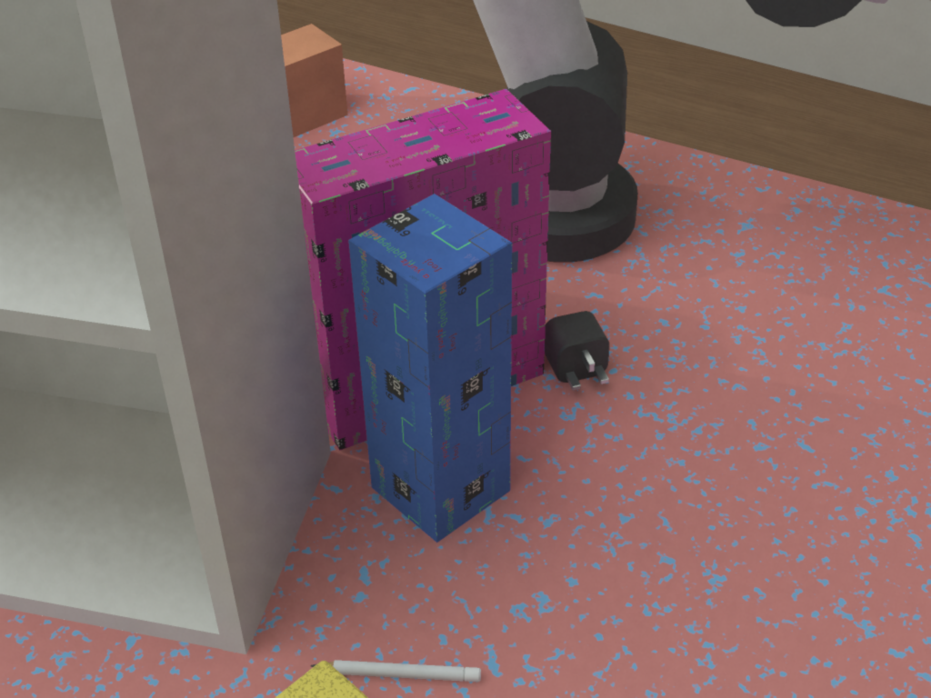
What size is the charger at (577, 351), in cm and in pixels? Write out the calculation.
True span ≈ 5.0 cm
Edge pixels: (569, 313), (583, 378)
Apparent span = √((583 − 569)² + (378 − 313)²) = 66 px
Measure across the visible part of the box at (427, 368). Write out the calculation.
True span ≈ 9.6 cm
Edge pixels: (361, 375), (510, 361)
Apparent span = √((510 − 361)² + (375 − 361)²) = 150 px
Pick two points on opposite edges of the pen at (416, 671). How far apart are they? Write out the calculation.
True span ≈ 8.9 cm
Edge pixels: (333, 667), (480, 675)
Apparent span = √((480 − 333)² + (675 − 667)²) = 147 px
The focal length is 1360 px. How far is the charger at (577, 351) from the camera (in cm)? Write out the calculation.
Distance = focal length × true span ÷ apparent span = 1360 × 5.0 ÷ 66 = 103.0 cm
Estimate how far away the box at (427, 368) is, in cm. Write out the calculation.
Distance = focal length × true span ÷ apparent span = 1360 × 9.6 ÷ 150 = 87.0 cm
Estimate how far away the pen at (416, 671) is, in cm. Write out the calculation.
Distance = focal length × true span ÷ apparent span = 1360 × 8.9 ÷ 147 = 82.3 cm
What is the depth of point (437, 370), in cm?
80.7
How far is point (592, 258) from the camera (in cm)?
113.0
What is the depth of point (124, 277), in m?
0.701
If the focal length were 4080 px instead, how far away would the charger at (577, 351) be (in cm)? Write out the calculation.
Distance = focal length × true span ÷ apparent span = 4080 × 5.0 ÷ 66 = 309.1 cm
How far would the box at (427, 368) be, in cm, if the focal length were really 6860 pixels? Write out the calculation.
Distance = focal length × true span ÷ apparent span = 6860 × 9.6 ÷ 150 = 439.0 cm
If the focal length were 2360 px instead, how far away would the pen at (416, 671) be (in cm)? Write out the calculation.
Distance = focal length × true span ÷ apparent span = 2360 × 8.9 ÷ 147 = 142.9 cm
